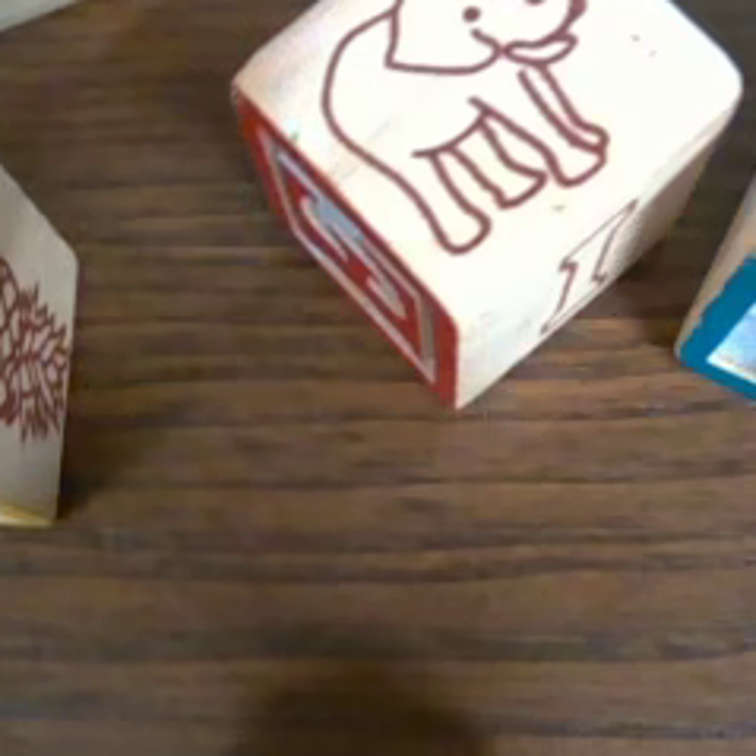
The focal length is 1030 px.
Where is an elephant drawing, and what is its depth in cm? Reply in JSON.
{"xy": [447, 102], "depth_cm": 8.3}
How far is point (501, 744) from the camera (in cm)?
10.3
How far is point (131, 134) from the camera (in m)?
0.121
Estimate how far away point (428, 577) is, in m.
0.107
